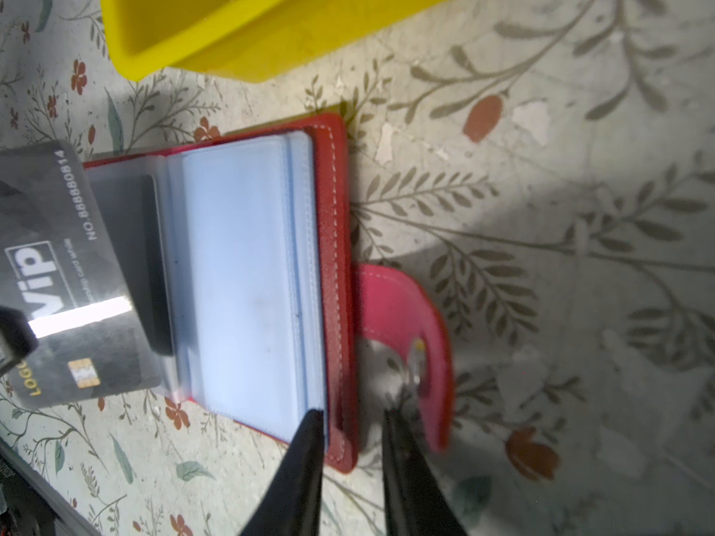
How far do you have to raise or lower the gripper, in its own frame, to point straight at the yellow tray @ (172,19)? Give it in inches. up: 4.0 inches
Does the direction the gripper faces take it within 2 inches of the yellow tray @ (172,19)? no
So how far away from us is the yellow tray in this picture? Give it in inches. about 3.5 inches
